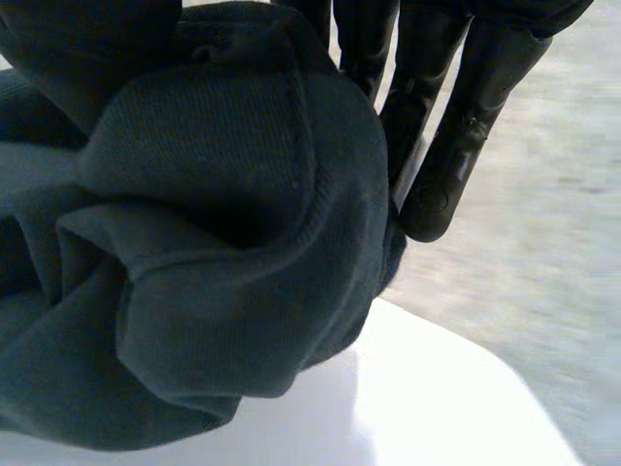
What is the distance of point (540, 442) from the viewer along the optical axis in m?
0.277

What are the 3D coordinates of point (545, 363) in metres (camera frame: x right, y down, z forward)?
(0.274, 0.153, 0.434)

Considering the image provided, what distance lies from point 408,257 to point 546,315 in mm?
165

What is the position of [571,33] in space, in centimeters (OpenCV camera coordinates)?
(27.0, -20.1, 38.7)

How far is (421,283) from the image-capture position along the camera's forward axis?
45.0cm

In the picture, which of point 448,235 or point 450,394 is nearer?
point 450,394

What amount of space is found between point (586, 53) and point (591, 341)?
308 mm

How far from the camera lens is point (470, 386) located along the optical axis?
1.036 ft

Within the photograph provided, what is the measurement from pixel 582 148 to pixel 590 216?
7.3 centimetres

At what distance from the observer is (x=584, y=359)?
426 mm

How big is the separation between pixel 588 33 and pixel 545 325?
0.311 metres

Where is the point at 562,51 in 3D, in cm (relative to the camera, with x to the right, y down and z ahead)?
(26.4, -18.4, 39.1)

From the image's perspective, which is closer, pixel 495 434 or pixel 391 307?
pixel 495 434

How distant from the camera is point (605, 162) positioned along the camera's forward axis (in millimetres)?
396

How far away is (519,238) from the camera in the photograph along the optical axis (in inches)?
16.63

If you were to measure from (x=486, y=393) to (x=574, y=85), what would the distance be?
323 millimetres

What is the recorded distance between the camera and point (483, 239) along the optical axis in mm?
430

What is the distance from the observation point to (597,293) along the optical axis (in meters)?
0.414

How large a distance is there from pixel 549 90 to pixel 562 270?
194 mm

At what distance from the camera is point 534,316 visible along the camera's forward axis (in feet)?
1.412

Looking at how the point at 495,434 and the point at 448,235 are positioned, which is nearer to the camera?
the point at 495,434
